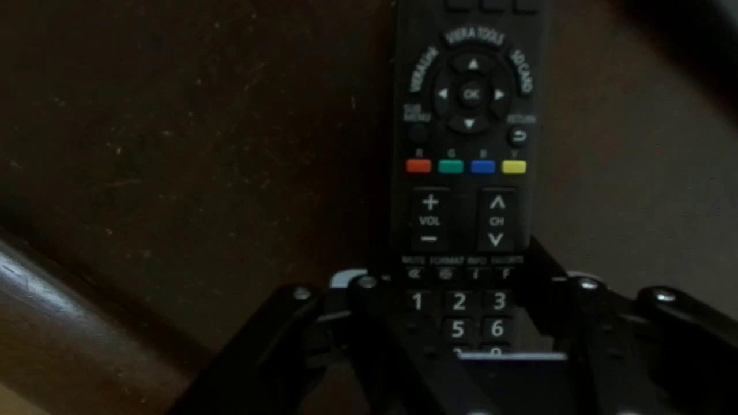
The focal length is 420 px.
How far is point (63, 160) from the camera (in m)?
0.166
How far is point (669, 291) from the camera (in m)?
0.116
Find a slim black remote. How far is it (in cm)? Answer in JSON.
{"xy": [470, 41], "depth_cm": 13.4}
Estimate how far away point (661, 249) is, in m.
0.191
